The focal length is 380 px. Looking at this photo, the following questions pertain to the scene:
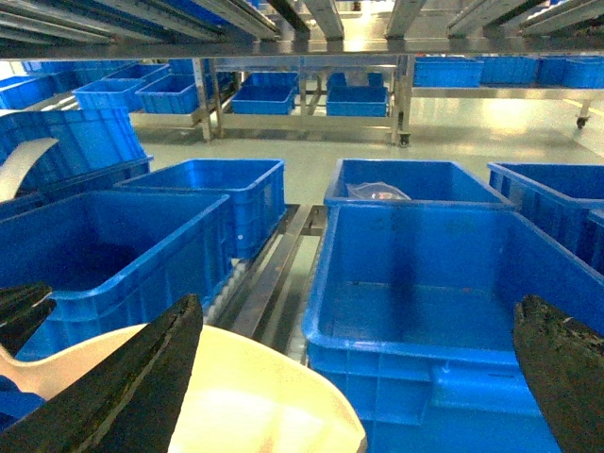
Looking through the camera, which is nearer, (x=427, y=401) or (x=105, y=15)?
(x=427, y=401)

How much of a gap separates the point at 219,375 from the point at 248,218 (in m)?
0.584

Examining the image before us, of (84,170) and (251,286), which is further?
(84,170)

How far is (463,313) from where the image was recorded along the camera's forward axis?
670 millimetres

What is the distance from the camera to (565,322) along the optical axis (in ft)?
0.281

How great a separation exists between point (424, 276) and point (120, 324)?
52.7 cm

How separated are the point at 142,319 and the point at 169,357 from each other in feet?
1.420

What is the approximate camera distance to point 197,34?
2.820 ft

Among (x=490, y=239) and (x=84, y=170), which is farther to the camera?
(x=84, y=170)

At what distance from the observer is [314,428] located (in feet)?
0.781

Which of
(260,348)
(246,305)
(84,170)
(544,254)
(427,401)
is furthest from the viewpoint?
(84,170)

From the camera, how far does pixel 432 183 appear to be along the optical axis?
105.3 centimetres

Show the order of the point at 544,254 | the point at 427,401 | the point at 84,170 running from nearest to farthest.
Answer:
the point at 427,401 → the point at 544,254 → the point at 84,170

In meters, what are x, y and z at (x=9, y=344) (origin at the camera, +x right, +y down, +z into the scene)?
(-0.199, 0.073, 0.251)

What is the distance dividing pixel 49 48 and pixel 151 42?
0.296 meters

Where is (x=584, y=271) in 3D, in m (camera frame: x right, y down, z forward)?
(0.325, 0.043, 0.443)

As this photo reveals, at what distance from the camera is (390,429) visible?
0.334m

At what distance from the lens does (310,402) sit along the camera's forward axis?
0.804 ft

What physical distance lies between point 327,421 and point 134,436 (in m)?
0.189

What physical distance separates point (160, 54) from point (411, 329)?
0.886 m

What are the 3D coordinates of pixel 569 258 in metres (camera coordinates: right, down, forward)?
(0.330, 0.029, 0.476)

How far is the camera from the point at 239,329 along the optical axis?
22.89 inches

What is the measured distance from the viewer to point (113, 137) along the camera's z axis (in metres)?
1.087
